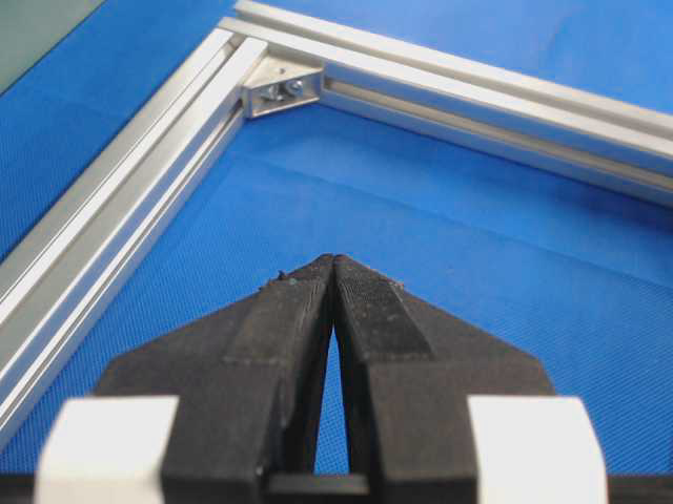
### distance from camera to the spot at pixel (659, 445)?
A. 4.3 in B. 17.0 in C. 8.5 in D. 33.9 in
C.

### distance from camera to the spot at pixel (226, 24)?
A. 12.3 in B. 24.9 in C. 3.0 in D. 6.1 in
A.

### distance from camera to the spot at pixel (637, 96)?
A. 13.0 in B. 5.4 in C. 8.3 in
A.

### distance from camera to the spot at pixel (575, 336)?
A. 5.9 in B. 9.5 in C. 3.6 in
B.

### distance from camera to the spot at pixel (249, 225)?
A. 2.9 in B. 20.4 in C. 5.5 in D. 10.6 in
D.

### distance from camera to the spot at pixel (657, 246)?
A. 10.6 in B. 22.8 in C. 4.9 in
A.

